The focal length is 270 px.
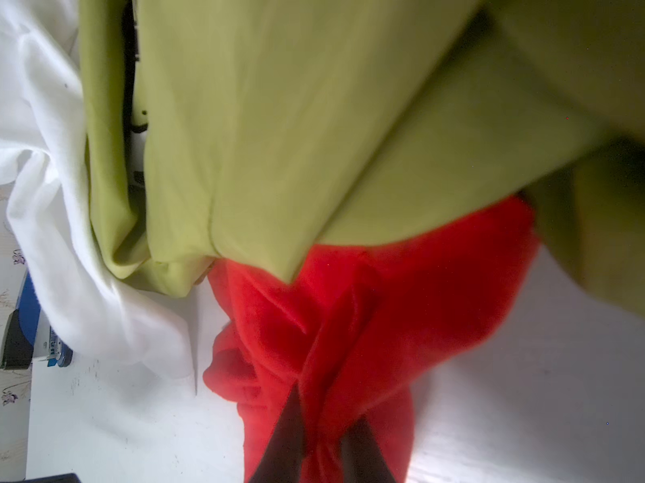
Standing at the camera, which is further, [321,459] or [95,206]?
[95,206]

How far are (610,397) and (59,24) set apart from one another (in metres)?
0.250

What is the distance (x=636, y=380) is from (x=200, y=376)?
0.218 m

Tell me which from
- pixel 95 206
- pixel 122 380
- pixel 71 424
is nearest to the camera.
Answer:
pixel 95 206

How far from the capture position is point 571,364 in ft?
0.293

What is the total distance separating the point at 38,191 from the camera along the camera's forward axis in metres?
0.146

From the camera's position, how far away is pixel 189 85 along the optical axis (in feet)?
0.223

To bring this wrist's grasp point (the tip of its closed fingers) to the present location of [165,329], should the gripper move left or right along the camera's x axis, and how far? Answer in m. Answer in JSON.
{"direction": "left", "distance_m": 0.101}

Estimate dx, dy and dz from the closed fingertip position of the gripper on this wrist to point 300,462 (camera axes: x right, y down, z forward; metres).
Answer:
(-0.002, -0.003, -0.033)

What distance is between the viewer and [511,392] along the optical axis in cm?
9.7

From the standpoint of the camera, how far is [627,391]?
0.083 metres

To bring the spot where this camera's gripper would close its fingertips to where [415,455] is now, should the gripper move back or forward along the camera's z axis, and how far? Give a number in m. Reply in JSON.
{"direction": "forward", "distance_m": 0.019}

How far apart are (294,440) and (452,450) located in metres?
0.075

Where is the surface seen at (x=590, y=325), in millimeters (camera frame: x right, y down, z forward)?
(85, 25, 88)

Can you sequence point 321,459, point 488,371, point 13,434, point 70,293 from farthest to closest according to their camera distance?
point 13,434 → point 70,293 → point 488,371 → point 321,459

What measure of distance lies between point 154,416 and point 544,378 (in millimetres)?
271

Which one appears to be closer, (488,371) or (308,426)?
(308,426)

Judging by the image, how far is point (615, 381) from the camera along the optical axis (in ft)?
0.276

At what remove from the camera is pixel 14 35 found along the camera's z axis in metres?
0.114

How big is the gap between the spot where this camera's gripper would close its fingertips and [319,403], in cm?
1.8

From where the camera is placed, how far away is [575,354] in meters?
0.089

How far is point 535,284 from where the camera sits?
9.5 centimetres

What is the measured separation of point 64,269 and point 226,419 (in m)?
0.129

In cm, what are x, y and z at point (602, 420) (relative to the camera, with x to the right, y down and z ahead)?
(8.6, 5.1, 8.5)

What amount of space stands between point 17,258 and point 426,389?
734 mm

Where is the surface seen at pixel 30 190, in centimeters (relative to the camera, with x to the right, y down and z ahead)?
(-16.1, -2.7, 14.6)

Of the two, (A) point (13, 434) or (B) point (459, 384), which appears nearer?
(B) point (459, 384)
